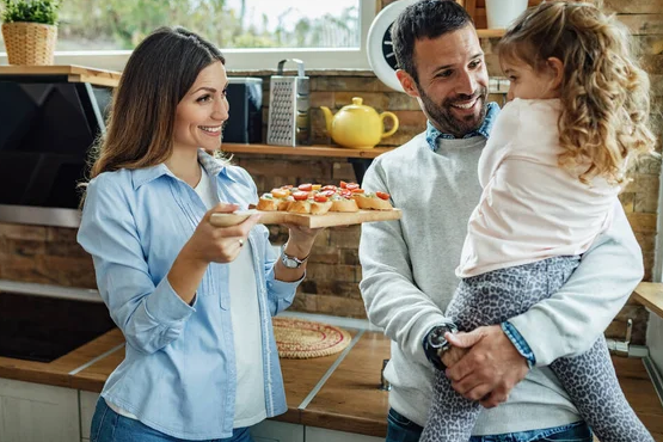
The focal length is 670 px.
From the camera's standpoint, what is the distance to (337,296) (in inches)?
95.9

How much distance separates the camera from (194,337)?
1446 millimetres

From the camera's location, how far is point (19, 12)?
90.7 inches

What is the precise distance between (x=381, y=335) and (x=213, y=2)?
1396 mm

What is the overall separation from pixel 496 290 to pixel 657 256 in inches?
43.2

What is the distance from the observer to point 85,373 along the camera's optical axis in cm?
191

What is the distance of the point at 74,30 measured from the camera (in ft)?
8.93

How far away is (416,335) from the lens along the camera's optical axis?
4.10 feet

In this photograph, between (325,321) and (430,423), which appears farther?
(325,321)

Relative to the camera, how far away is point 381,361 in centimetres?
207

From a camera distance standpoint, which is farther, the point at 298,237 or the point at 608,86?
the point at 298,237

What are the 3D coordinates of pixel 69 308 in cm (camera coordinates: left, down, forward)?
(100, 33, 254)

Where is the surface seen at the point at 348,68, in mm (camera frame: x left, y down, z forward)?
(-58, -533, 2334)

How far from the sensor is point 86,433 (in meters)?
1.94

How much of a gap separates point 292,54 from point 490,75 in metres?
0.73

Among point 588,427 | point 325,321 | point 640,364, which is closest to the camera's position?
point 588,427

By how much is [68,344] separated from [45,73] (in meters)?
0.89

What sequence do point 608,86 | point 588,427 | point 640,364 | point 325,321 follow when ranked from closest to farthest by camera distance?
point 608,86, point 588,427, point 640,364, point 325,321

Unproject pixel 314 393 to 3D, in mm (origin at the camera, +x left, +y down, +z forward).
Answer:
(45, 464, 1802)

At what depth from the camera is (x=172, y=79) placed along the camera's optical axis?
4.65 feet

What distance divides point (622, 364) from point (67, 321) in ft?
6.17

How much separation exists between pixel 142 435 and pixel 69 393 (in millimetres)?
653
